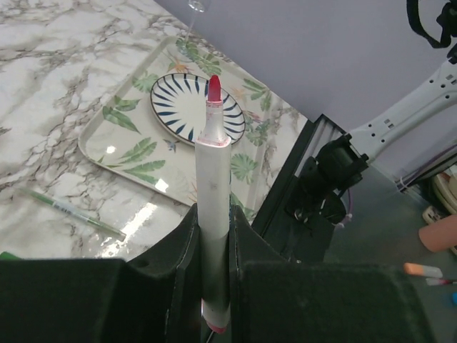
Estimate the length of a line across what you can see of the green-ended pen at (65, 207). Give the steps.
Real span ≈ 14.5 cm
Edges: (24, 188), (125, 237)
Span in pixels = sqrt((125 - 24)^2 + (237 - 188)^2) = 112 px
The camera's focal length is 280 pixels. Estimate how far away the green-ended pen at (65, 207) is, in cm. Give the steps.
Distance from the camera = focal length * real span / span in pixels = 280 * 14.5 / 112 = 36.2 cm
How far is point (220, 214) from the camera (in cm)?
10.1
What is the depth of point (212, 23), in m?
0.80
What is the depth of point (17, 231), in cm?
33.2
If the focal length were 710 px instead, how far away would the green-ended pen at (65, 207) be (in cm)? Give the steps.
Distance from the camera = focal length * real span / span in pixels = 710 * 14.5 / 112 = 91.9 cm
